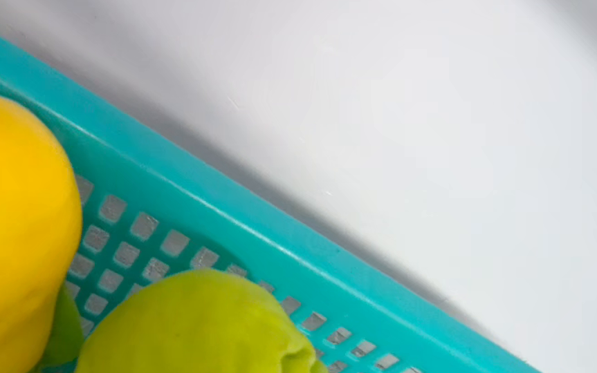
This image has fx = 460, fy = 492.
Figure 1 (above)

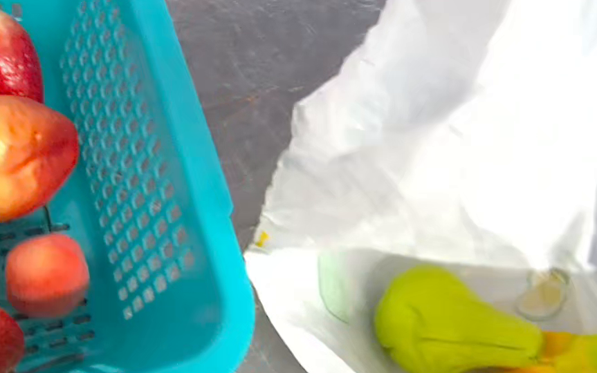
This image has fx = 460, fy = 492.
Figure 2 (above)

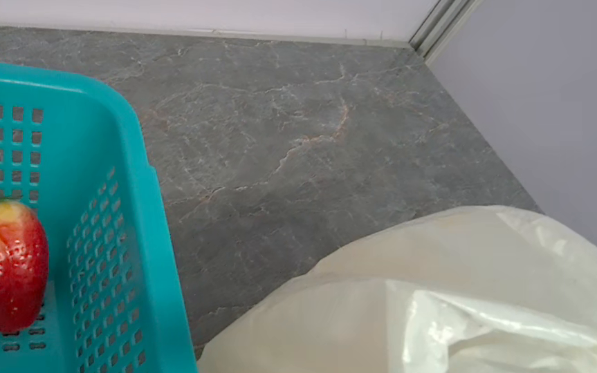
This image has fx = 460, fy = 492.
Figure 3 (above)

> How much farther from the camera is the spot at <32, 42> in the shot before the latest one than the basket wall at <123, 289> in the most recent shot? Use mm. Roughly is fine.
36
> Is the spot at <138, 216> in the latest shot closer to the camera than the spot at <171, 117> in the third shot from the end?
Yes.
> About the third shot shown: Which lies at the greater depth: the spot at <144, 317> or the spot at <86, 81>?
spot at <86, 81>
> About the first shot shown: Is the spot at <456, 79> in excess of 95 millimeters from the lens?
Yes.
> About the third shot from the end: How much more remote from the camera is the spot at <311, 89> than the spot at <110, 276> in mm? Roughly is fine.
91
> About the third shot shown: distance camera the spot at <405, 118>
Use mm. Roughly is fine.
657
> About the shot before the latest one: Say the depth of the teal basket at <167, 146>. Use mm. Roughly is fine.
203
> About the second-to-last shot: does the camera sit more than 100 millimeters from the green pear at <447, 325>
Yes.
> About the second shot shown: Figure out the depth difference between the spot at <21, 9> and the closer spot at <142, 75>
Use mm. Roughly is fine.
55
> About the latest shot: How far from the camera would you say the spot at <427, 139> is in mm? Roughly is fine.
651
